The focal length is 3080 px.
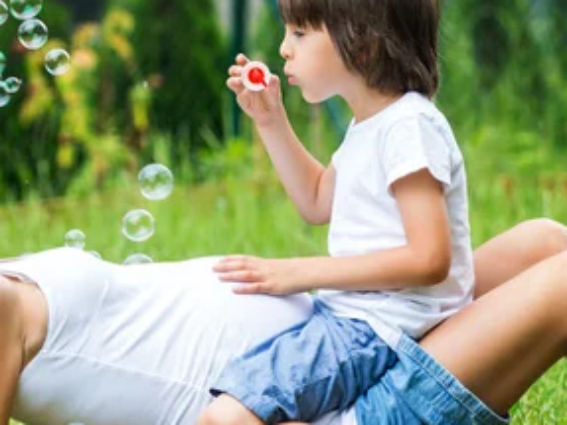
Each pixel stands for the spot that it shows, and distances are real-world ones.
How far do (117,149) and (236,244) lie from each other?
344 cm

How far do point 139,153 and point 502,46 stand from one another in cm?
415

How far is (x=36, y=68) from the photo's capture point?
1342 centimetres

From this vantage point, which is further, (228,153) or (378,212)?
(228,153)

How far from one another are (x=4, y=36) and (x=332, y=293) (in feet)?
29.9

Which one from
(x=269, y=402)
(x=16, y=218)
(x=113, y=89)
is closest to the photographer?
(x=269, y=402)

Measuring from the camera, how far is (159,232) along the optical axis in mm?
10619

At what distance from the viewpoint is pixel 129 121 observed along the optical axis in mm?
14781

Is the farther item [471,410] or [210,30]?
[210,30]

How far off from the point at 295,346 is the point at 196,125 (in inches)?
383

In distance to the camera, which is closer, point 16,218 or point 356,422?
point 356,422

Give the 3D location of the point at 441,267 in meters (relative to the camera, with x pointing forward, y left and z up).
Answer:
(5.05, -0.26, -0.09)

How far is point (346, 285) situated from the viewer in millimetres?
5127

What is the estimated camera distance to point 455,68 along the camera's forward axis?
15.4m

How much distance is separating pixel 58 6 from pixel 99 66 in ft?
1.44

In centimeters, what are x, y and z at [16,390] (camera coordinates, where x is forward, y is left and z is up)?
(504, 44, -29)

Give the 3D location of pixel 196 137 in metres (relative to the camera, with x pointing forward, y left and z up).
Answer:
(14.77, 0.42, 0.36)

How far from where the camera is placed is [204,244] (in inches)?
401

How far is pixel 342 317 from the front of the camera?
5.29 meters

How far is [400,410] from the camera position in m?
5.13

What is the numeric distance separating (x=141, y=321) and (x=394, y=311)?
0.43 m

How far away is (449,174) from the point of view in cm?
511

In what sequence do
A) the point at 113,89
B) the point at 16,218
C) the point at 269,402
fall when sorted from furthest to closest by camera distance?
the point at 113,89 → the point at 16,218 → the point at 269,402
